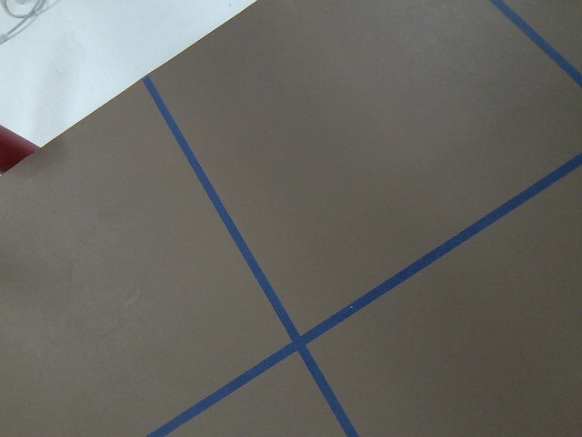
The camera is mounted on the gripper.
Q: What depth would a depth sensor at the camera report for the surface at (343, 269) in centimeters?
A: about 44.4 centimetres
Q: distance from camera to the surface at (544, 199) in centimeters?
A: about 42.1 centimetres
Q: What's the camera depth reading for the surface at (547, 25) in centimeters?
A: about 46.6 centimetres
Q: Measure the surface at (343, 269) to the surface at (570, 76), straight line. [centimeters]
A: about 31.8 centimetres
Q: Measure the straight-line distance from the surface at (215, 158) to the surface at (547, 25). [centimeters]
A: about 40.3 centimetres
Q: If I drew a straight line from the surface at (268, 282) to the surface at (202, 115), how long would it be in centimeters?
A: about 22.6 centimetres
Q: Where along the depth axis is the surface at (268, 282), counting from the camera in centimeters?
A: about 45.6 centimetres
